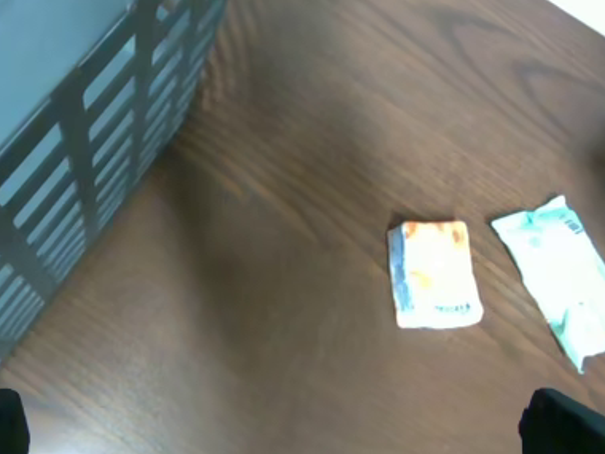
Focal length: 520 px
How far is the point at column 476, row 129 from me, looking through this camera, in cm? 45.6
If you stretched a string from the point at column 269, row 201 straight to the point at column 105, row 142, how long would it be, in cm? 19.2
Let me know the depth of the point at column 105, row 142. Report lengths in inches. 7.8
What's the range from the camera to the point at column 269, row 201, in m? 0.382
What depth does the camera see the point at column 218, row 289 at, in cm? 35.3
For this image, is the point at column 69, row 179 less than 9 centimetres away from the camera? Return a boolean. False
